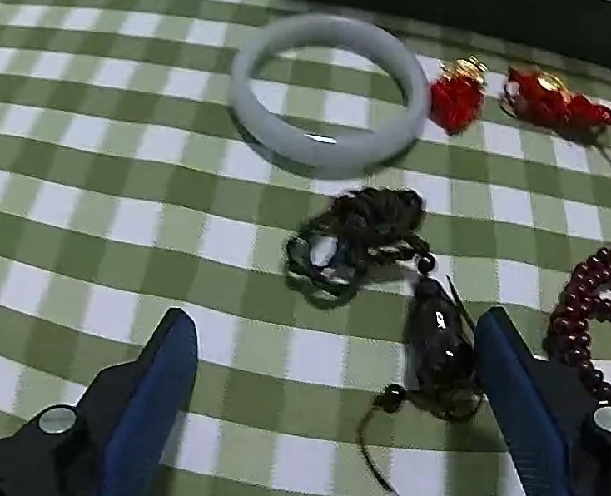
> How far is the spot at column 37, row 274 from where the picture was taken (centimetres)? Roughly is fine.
13 cm, roughly.
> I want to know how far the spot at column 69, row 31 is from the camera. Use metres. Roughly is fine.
Estimated at 0.18 m.
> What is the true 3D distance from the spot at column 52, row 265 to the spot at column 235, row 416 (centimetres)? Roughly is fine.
Approximately 7 cm.
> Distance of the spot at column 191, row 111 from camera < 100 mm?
No.
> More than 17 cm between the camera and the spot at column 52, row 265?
No.
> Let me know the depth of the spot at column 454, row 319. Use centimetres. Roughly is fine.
13 cm from the camera.
